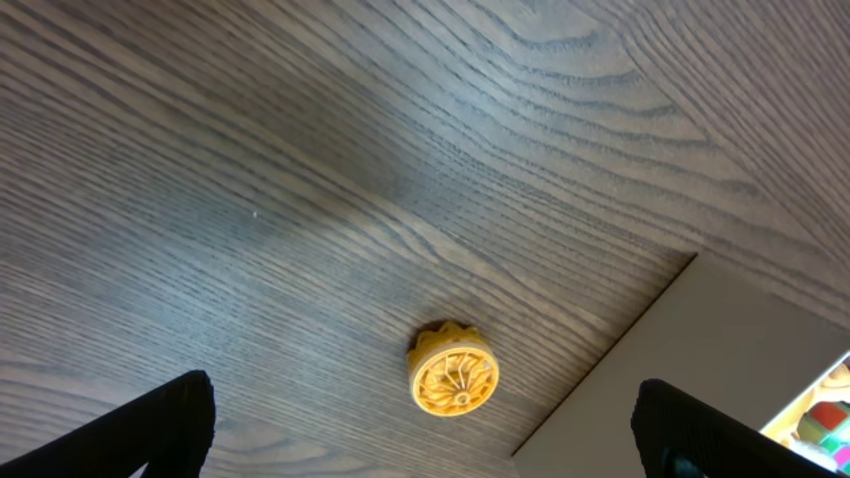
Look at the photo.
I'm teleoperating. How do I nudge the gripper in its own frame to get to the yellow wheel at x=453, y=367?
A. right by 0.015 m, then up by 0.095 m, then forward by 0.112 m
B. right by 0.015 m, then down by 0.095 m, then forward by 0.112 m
B
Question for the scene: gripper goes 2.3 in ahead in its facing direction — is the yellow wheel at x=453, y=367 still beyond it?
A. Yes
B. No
A
